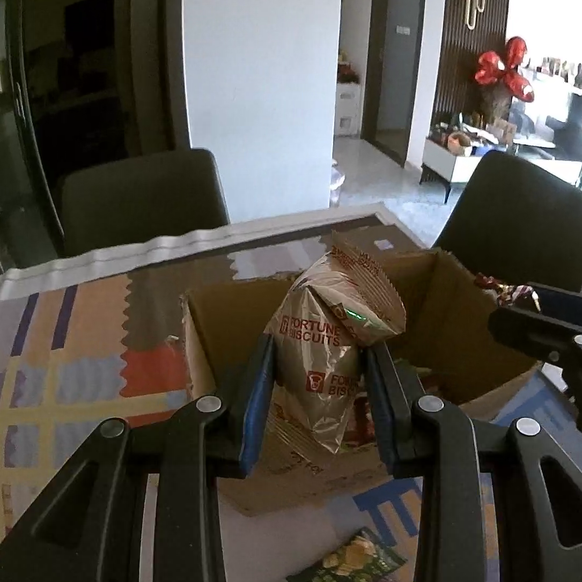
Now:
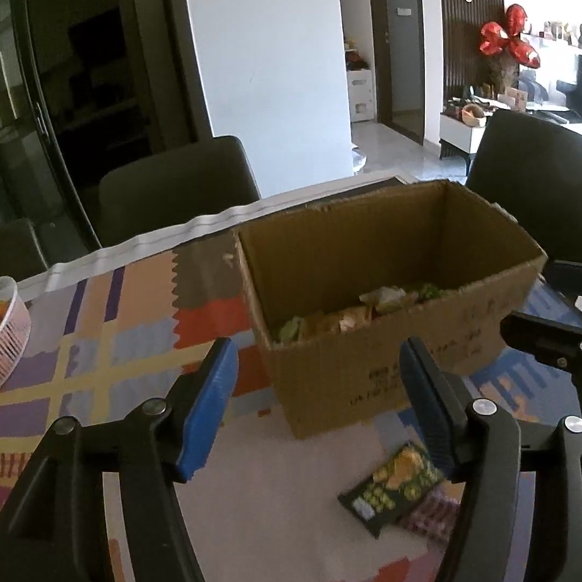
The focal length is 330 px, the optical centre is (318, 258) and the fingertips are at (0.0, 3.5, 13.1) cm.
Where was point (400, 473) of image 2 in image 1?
[351, 561]
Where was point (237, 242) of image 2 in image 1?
[185, 303]
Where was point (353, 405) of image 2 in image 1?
[304, 485]
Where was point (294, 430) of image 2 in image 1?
[238, 506]
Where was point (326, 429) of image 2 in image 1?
[273, 508]
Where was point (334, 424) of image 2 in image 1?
[283, 503]
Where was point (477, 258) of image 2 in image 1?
[458, 340]
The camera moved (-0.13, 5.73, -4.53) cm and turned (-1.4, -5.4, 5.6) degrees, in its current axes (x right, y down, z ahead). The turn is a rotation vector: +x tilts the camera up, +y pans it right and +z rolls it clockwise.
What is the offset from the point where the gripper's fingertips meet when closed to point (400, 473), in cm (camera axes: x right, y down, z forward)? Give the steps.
Match in image 1: (351, 561)
Lens distortion: too large to triangulate
Depth ≈ 23.3 cm
Right of the camera ≈ 7.0 cm
Down from the camera ≈ 18.3 cm
From the fingertips = (right, down, depth) - fingertips = (7.0, 18.3, 23.3) - (0.0, 3.5, 13.1) = (7.0, 14.8, 10.2) cm
If I closed now, would that point be between the fingertips? no
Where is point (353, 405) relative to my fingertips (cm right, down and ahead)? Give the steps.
Match in image 1: (304, 485)
Lens distortion: too large to triangulate
Depth ≈ 25.8 cm
Right of the camera ≈ 2.9 cm
Down from the camera ≈ 12.4 cm
From the fingertips = (right, down, depth) - fingertips = (2.9, 12.4, 25.8) - (0.0, 3.5, 13.1) = (2.9, 8.9, 12.7) cm
If I closed now, would that point be between the fingertips? no
